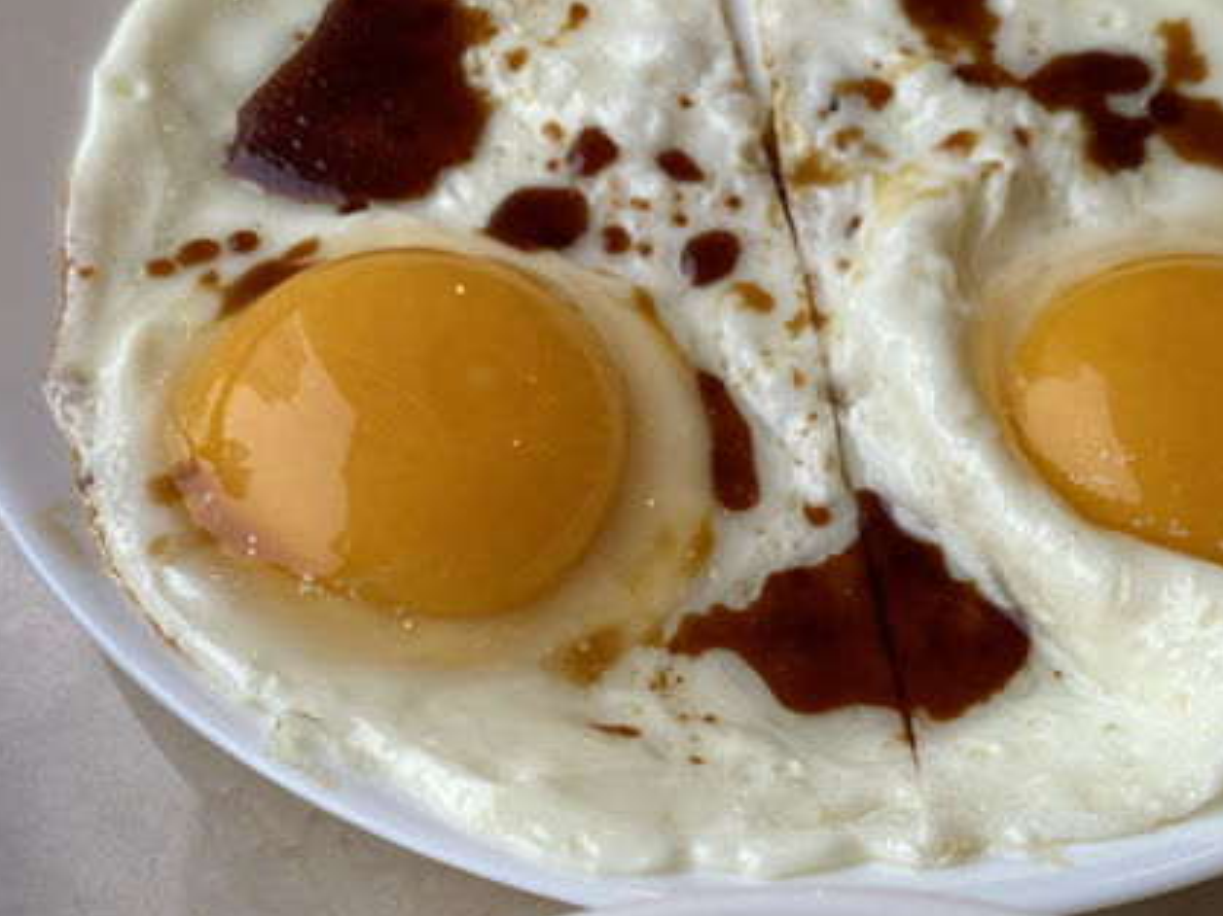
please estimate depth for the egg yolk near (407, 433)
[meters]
0.325
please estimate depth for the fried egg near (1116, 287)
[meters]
0.343
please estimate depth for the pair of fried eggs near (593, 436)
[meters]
0.331
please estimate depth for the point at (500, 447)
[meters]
0.326
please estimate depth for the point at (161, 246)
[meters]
0.334
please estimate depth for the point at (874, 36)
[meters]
0.359
